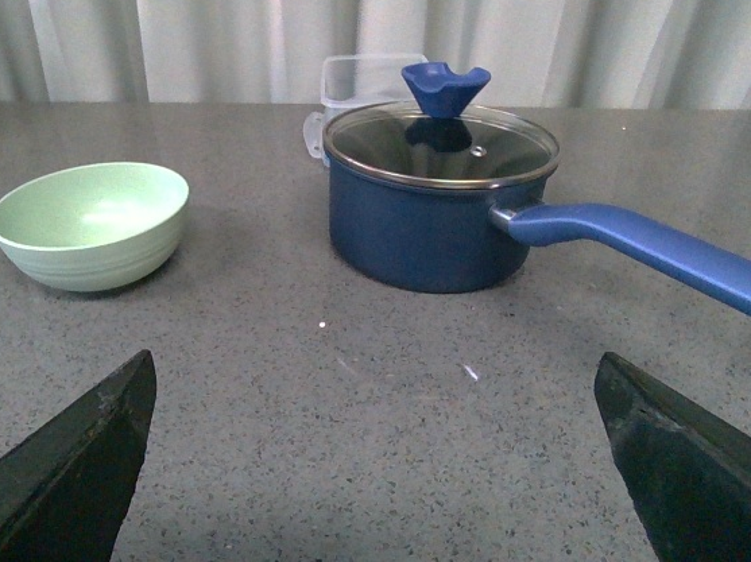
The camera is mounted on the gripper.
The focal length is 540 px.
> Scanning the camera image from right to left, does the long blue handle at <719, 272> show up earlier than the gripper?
yes
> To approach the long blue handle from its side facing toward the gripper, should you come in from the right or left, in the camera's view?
left
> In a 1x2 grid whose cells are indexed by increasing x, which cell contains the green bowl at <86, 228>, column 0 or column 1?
column 0
